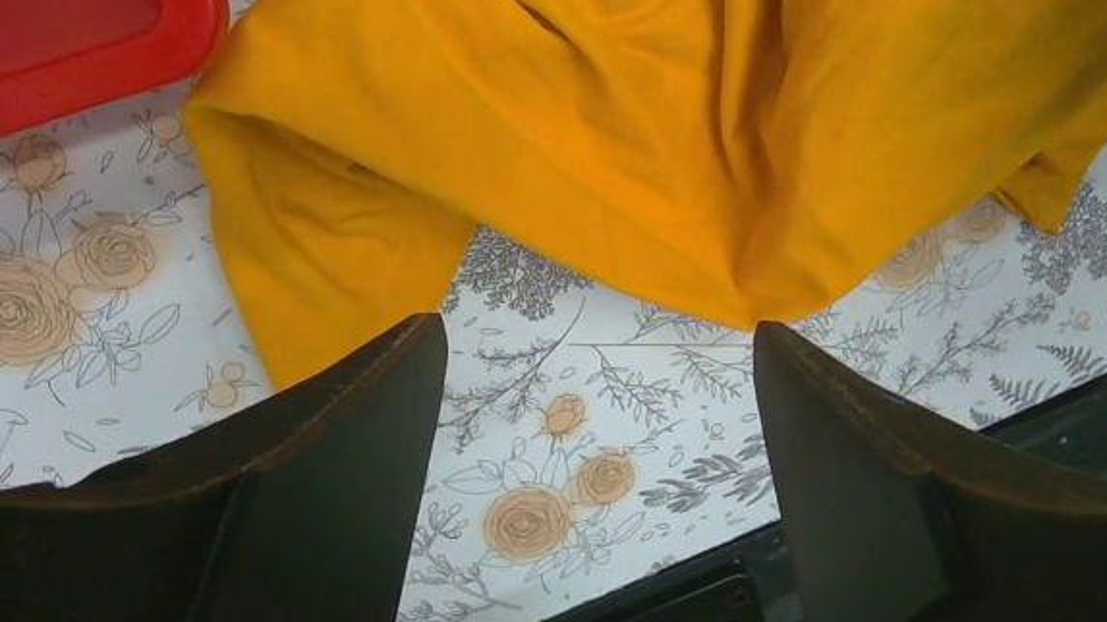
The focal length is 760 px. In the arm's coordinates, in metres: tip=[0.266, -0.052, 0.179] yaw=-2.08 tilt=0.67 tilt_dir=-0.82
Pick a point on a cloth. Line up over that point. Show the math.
Cloth: at (632, 70)
Spot straight below the gripper: (518, 213)
Offset right in the picture ≈ 0.050 m
Offset up in the picture ≈ 0.048 m
Picture right, in the arm's axes = (cos(yaw), sin(yaw)) = (cos(-2.08), sin(-2.08)) = (-0.487, -0.873)
Picture up, in the arm's axes = (-sin(yaw), cos(yaw)) = (0.873, -0.487)
Move = offset right * picture right + offset up * picture up = 0.050 * (-0.487, -0.873) + 0.048 * (0.873, -0.487) = (0.018, -0.067) m
Goal = tip + move = (0.266, -0.052) + (0.018, -0.067) = (0.284, -0.119) m
Length of the move = sqrt(0.018^2 + (-0.067)^2) = 0.069 m
Lined up to begin with (within 0.02 m)? 0.069 >= 0.02, so no
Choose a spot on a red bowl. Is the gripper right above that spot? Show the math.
Red bowl: at (113, 4)
Spot straight below the gripper: (518, 213)
Offset right in the picture ≈ -0.130 m
Offset up in the picture ≈ 0.068 m
Picture right, in the arm's axes = (cos(yaw), sin(yaw)) = (cos(-2.08), sin(-2.08)) = (-0.487, -0.873)
Picture up, in the arm's axes = (-sin(yaw), cos(yaw)) = (0.873, -0.487)
Move = offset right * picture right + offset up * picture up = -0.130 * (-0.487, -0.873) + 0.068 * (0.873, -0.487) = (0.123, 0.080) m
Goal = tip + move = (0.266, -0.052) + (0.123, 0.080) = (0.389, 0.028) m
Length of the move = sqrt(0.123^2 + 0.080^2) = 0.147 m
Lined up (within 0.02 m)? 0.147 >= 0.02, so no
